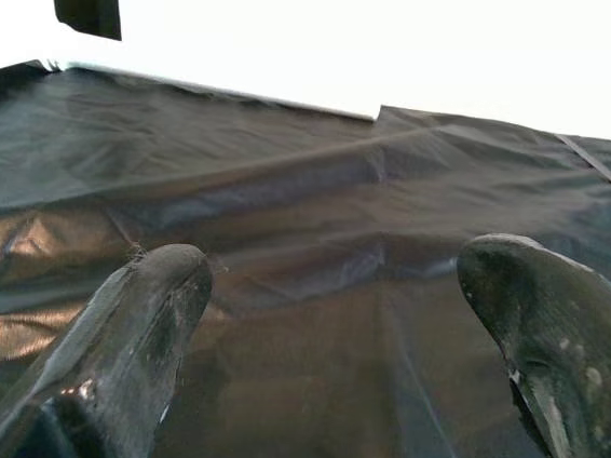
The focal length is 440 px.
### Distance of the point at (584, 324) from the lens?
about 2.5 inches

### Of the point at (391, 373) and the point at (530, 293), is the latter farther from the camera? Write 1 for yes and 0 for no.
0

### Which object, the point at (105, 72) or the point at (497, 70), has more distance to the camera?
the point at (497, 70)

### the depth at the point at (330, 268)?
about 9.1 inches

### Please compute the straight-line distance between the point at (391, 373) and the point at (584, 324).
about 4.9 inches

